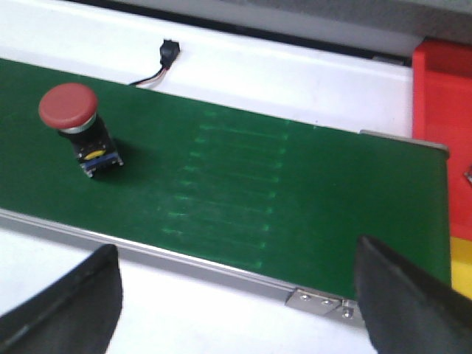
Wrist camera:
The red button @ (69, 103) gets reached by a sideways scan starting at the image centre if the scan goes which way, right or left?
left
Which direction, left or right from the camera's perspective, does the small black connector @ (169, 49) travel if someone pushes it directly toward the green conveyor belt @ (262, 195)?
right
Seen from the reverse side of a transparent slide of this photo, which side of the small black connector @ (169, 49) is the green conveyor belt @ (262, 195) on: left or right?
left
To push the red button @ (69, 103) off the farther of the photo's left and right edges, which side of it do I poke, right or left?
left
